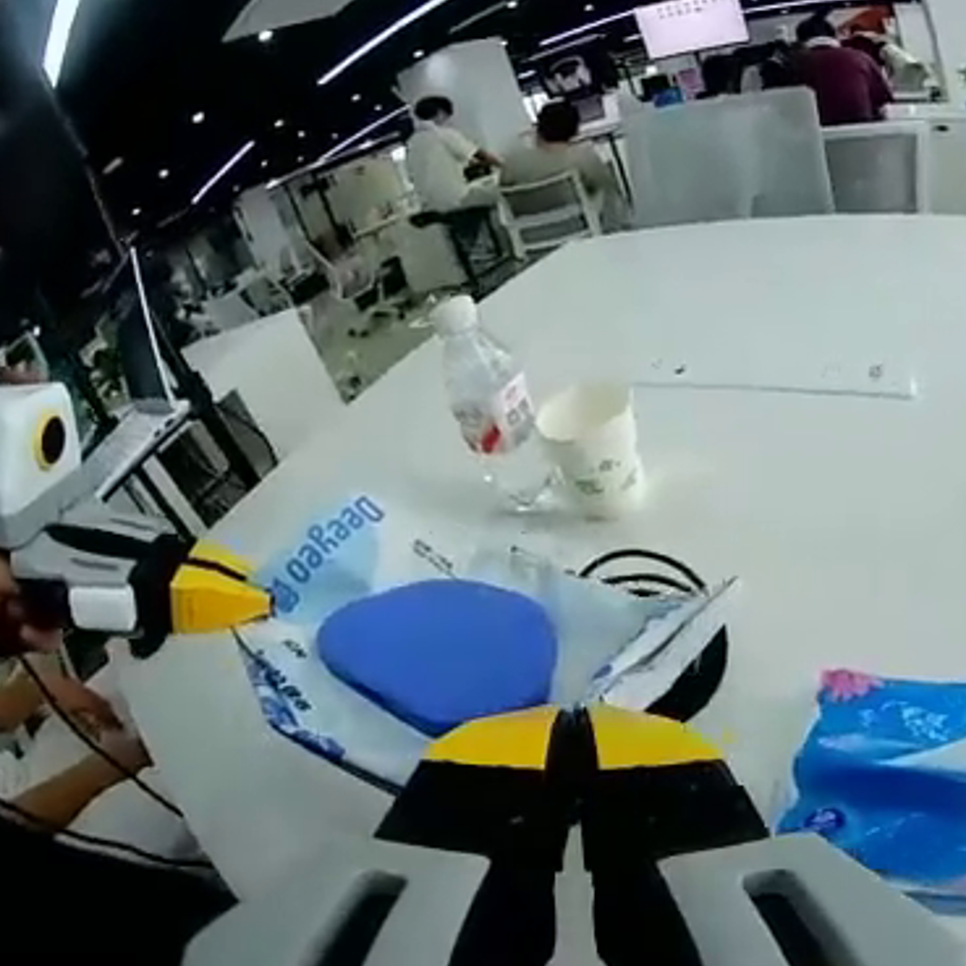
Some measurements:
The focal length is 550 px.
How broad is the bottle in inches? Leave out the unit.
2.4

Is the blue pad package at <446, 653> or is the bottle the farther one from the camera?
bottle

